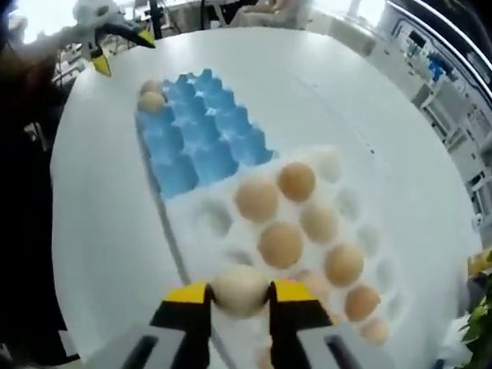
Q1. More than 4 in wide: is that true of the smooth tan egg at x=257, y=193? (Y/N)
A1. N

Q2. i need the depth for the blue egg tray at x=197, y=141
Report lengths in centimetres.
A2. roughly 22.3 cm

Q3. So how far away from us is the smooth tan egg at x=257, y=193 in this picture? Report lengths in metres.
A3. roughly 0.185 m

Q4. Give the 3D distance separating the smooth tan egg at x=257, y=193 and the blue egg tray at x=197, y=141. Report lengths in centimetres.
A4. roughly 10.2 cm

